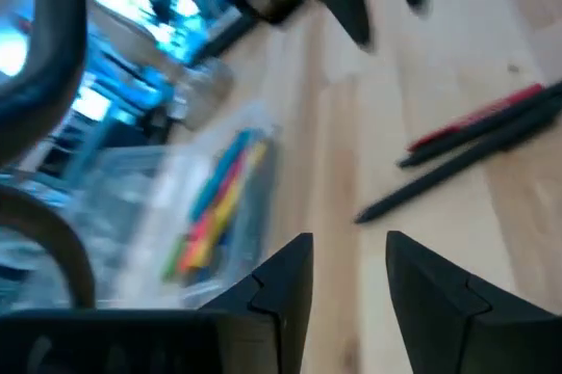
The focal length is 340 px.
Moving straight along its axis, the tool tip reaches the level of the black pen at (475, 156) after 9.9 centimeters.
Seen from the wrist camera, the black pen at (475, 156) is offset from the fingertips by 8.1 centimeters to the right.
